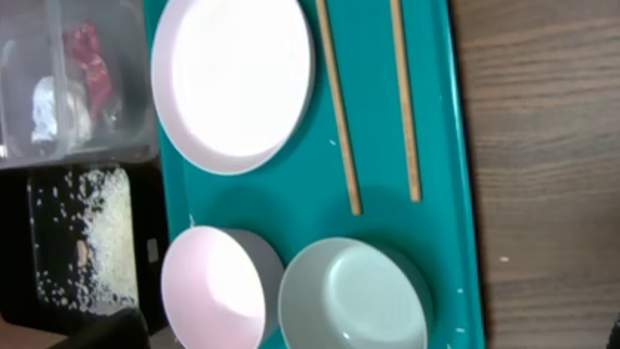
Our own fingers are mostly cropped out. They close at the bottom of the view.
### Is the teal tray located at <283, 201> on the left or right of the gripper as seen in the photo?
left

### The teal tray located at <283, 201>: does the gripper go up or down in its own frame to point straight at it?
down

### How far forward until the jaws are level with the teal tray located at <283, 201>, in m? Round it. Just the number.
0.30

